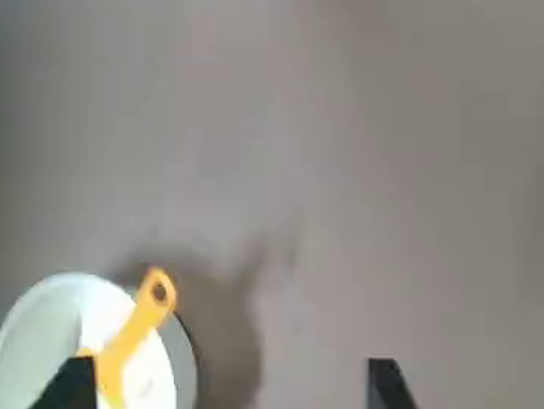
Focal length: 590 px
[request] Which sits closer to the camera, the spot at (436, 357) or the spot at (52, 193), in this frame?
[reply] the spot at (436, 357)
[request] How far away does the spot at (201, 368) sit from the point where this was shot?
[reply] ~34.3 centimeters
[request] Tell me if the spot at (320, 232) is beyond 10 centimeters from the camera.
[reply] yes
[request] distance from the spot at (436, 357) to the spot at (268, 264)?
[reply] ~9.9 centimeters
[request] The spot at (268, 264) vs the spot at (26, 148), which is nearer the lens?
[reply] the spot at (268, 264)
